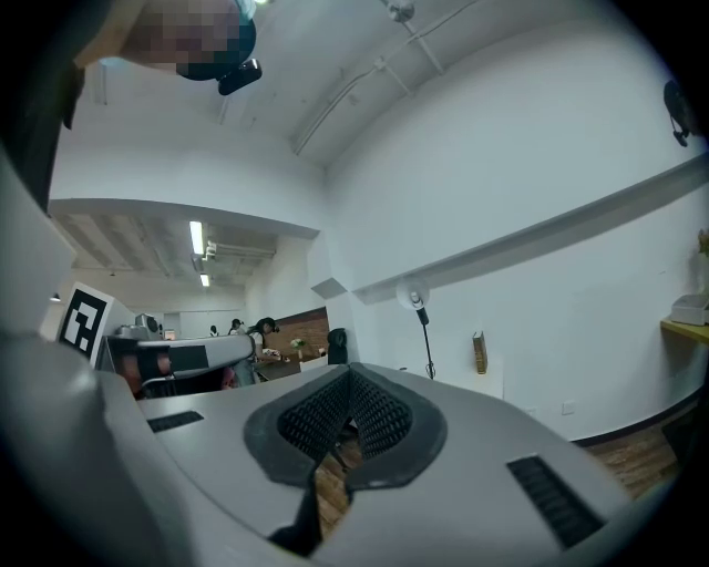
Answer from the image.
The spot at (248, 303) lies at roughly 560.3 centimetres from the camera.
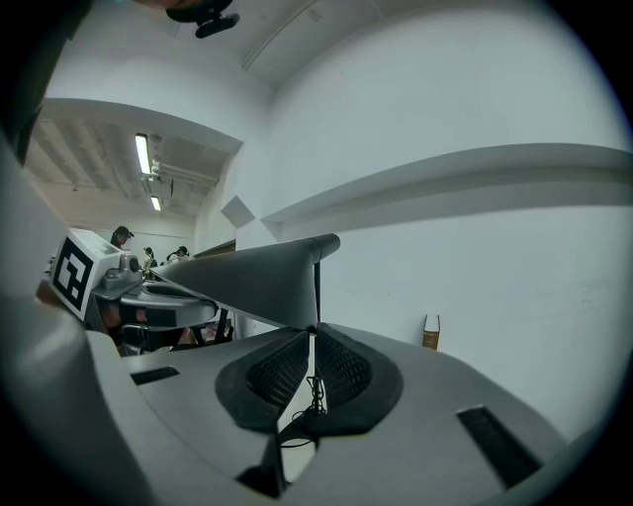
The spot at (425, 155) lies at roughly 34.8 centimetres from the camera.
